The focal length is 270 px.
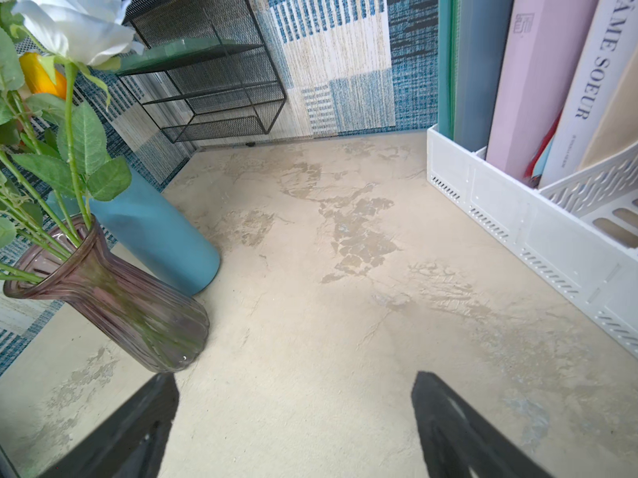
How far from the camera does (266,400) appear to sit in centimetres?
31.8

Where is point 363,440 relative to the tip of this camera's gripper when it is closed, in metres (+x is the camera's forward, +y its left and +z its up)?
(0.178, -0.051, -0.137)

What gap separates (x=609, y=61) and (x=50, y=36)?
41.7 centimetres

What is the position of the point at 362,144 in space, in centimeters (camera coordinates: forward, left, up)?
(58.5, -9.0, 18.8)

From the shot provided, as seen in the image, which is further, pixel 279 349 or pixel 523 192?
pixel 279 349

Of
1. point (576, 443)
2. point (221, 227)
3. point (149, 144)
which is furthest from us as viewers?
point (149, 144)

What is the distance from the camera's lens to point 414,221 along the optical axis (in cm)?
42.1

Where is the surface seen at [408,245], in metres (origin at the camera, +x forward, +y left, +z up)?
(0.397, -0.125, -0.009)

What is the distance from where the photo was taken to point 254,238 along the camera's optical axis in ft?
1.640

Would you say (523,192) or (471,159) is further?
(471,159)

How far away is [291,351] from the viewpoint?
0.346 m

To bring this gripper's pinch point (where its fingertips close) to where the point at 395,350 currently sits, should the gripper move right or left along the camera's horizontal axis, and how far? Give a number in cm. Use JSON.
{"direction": "right", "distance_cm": 9.4}

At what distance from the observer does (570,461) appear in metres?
0.235

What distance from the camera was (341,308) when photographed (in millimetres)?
365

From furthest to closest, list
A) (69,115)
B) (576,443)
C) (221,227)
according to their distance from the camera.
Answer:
(221,227)
(576,443)
(69,115)

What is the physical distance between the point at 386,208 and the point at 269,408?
0.318m

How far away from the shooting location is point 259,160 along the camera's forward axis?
67.3 centimetres

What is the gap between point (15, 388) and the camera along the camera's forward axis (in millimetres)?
432

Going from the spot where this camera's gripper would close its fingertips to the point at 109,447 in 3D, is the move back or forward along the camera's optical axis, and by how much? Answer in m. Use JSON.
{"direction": "back", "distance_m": 0.036}

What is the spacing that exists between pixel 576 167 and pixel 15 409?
0.853 meters

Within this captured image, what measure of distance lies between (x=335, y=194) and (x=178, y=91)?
21.66 inches

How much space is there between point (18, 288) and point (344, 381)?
1.095ft

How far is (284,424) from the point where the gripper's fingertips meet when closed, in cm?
25.0

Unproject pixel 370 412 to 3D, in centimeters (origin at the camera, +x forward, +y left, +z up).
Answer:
(28.6, -5.1, -16.8)

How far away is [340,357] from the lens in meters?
0.328

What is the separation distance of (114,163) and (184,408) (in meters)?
0.292

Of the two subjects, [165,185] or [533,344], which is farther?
[165,185]
